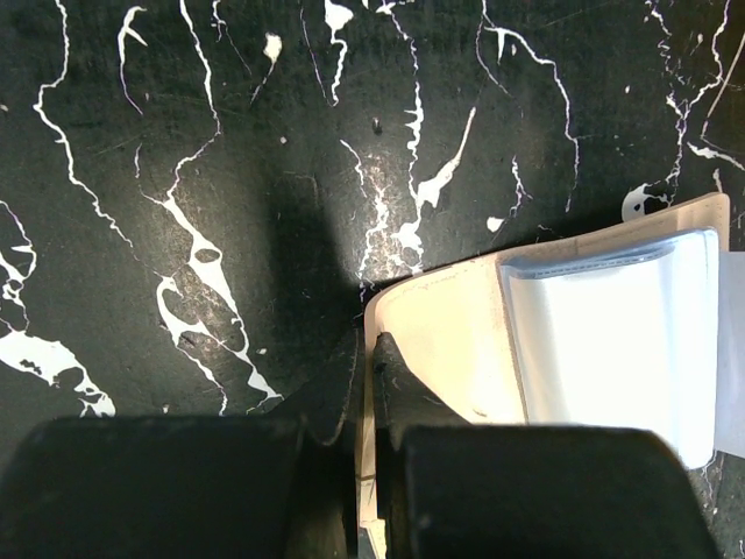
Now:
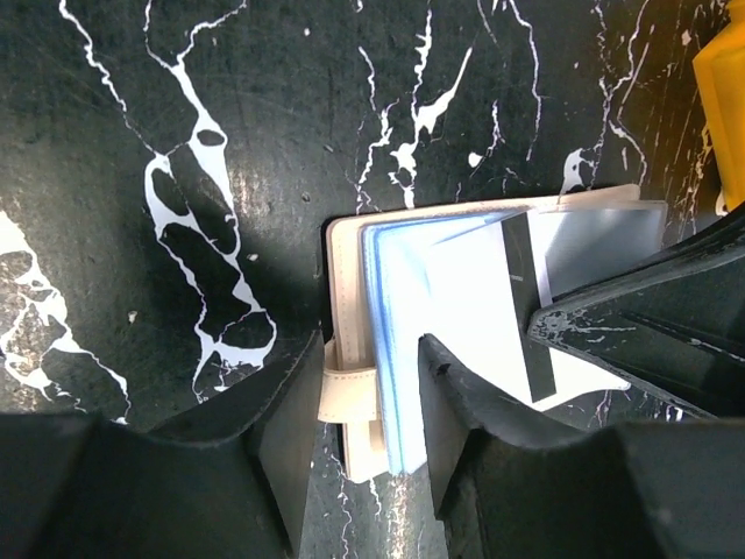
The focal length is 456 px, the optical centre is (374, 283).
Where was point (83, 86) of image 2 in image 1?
[97, 235]
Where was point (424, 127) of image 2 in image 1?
[426, 202]
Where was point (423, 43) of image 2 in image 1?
[414, 118]
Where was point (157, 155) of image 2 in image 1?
[164, 278]
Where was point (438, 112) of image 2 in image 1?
[441, 184]
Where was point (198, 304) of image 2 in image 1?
[219, 395]
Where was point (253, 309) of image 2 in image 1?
[269, 395]
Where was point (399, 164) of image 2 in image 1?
[402, 245]
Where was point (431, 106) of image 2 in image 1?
[432, 179]
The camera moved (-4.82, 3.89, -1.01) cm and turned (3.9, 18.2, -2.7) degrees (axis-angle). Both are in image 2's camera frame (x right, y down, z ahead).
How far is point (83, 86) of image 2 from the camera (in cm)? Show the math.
Match in image 1: (97, 235)
Lens distortion: small
Without the rotation = (97, 235) rotated by (-3.9, -18.2, 2.7) degrees = (-153, 235)
Disparity in x = -153 − 83 = -236 px
Pixels from centre = -153 − 374 = -527 px
Depth = (focal length × move right − pixels from centre × move ahead) ÷ disparity = (456 × (-4.82) − (-527) × (-1.01)) ÷ (-236) = (-2197.92 − 532.27) ÷ (-236) = -2730.19 ÷ (-236) = 11.6 cm
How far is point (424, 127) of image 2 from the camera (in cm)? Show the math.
Match in image 1: (426, 202)
Lens distortion: small
Without the rotation = (426, 202) rotated by (-3.9, -18.2, 2.7) degrees = (283, 232)
Disparity in x = 283 − 424 = -141 px
Pixels from centre = 283 − 374 = -91 px
Depth = (focal length × move right − pixels from centre × move ahead) ÷ disparity = (456 × (-4.82) − (-91) × (-1.01)) ÷ (-141) = (-2197.92 − 91.91) ÷ (-141) = -2289.83 ÷ (-141) = 16.2 cm
